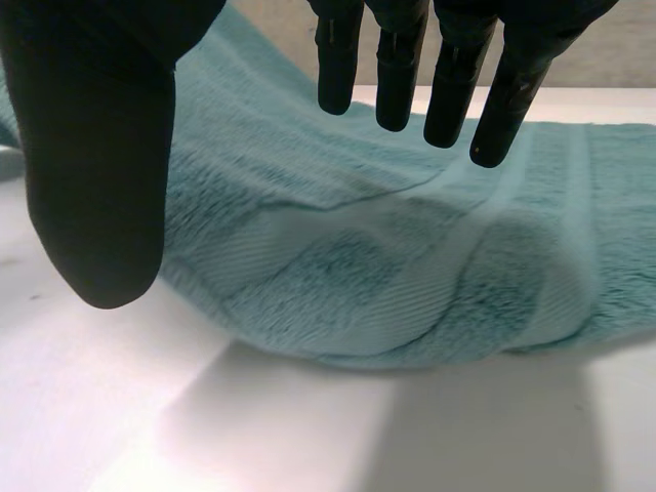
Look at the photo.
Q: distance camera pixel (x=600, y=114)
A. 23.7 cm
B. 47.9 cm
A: B
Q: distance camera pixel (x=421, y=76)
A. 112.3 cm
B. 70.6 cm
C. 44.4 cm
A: B
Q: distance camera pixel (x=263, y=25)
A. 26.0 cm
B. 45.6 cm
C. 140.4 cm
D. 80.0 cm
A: D
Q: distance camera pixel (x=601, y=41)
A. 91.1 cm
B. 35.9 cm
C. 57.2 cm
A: C
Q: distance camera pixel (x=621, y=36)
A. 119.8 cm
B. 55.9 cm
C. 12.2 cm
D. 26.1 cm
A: B
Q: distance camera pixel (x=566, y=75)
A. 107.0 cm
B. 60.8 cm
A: B
